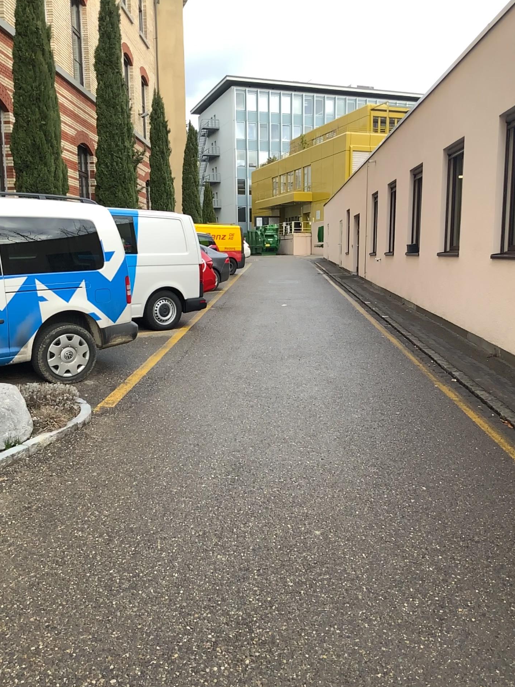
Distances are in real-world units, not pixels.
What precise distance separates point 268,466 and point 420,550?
4.09ft

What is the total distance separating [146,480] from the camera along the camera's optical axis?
361 centimetres

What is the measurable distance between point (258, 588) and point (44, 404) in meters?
2.57

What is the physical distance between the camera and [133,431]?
4421 mm

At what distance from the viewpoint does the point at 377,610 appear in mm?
2419

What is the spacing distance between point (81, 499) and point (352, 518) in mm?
1553

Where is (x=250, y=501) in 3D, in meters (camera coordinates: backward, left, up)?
(-3.37, 0.04, -0.92)

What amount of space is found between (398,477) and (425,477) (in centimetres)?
18

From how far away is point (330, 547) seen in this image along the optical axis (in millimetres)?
2891

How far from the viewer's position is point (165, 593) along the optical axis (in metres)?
2.50

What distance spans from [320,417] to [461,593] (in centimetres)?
232

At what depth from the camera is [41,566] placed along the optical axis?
268 cm

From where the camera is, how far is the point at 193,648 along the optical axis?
7.17 feet

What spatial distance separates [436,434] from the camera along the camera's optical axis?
4486 millimetres

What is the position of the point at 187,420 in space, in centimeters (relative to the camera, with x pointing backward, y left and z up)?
(-467, 57, -62)

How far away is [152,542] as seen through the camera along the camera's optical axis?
2.90 m

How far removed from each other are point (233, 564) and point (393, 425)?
227 cm

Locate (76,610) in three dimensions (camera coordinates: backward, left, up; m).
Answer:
(-2.38, 0.74, -1.10)
